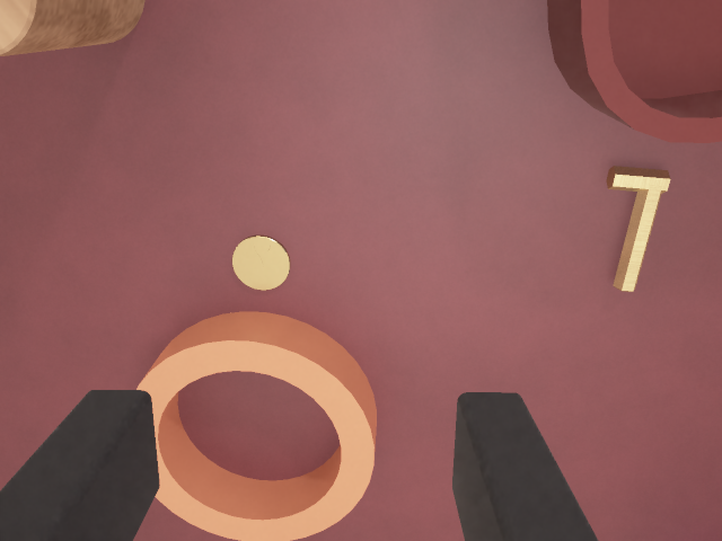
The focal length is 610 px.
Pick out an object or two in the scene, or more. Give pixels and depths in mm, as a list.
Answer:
- hex key (640, 218): 219 mm
- coin (261, 263): 241 mm

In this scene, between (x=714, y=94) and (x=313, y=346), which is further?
(x=313, y=346)

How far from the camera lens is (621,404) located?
258 millimetres

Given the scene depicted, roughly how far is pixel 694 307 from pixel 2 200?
27.4 centimetres

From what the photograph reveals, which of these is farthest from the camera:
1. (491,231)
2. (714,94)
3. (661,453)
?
(661,453)

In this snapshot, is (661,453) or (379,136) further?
(661,453)

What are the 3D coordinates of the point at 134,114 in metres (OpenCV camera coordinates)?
(-0.083, -0.057, 0.223)

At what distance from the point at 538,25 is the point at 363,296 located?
11.7cm

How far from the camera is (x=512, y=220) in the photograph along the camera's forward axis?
0.23 metres

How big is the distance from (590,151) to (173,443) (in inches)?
8.18

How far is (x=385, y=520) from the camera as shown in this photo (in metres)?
0.29

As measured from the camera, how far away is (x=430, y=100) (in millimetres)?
214

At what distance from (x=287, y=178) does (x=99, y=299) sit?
0.10 metres

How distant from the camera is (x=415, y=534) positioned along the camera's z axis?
295 millimetres

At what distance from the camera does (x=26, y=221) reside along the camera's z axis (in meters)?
0.24

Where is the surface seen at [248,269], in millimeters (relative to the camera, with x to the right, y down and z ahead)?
(-45, 0, 243)

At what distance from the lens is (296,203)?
23.3 centimetres

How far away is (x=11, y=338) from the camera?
26.6 cm
